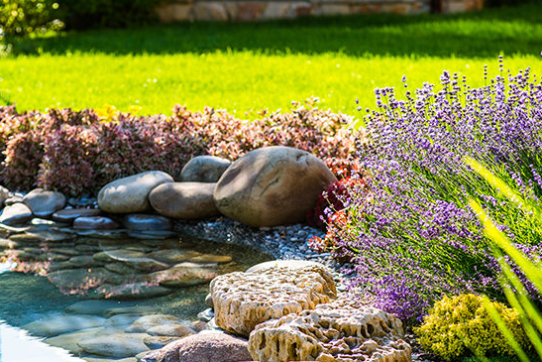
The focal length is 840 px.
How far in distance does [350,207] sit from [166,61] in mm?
7068

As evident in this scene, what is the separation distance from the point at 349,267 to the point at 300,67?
5545 millimetres

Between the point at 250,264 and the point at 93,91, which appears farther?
the point at 93,91

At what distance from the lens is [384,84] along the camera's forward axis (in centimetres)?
927

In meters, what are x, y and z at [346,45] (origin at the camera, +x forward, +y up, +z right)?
(12.18, 1.95, 1.08)

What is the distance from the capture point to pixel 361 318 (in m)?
3.98

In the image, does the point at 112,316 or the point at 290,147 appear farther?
the point at 290,147

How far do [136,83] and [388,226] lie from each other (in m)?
6.58

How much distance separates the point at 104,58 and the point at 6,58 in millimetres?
1606

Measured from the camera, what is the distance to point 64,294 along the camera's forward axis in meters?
5.33

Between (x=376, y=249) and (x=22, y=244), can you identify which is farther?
(x=22, y=244)

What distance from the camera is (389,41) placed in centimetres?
1231

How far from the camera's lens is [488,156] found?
4.27 meters

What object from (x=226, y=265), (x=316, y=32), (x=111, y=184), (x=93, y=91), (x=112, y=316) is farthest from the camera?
(x=316, y=32)

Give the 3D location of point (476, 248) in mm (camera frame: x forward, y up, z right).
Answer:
(3919, -312, 948)

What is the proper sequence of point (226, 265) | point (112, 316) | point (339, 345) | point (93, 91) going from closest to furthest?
point (339, 345) → point (112, 316) → point (226, 265) → point (93, 91)

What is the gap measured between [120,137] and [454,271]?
3997mm

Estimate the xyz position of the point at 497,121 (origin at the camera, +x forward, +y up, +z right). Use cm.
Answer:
(438, 31, 117)

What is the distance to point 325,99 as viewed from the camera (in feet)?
29.7

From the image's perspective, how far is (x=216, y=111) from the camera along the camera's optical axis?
810 cm

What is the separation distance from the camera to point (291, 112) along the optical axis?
7.64m

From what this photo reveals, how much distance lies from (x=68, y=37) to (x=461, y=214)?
1110cm

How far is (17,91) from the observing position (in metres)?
10.1
